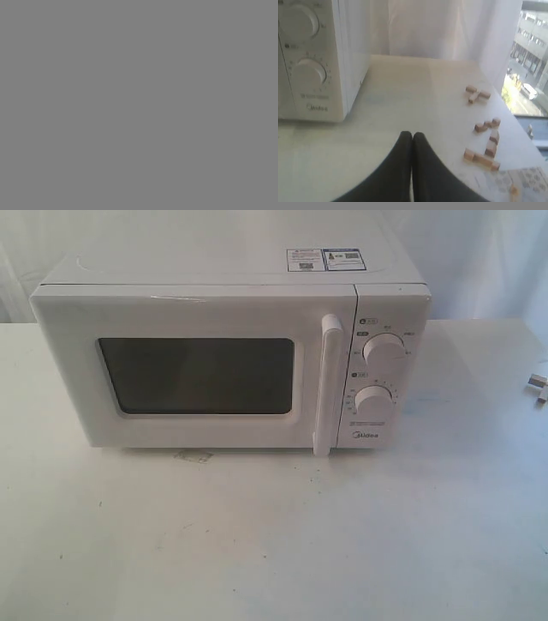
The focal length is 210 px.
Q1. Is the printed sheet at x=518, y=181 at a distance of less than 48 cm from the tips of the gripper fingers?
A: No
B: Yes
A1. B

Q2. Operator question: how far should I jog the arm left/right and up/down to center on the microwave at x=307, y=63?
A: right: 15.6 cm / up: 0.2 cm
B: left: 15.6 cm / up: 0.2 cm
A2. B

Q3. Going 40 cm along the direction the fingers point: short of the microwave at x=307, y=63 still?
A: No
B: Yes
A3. A

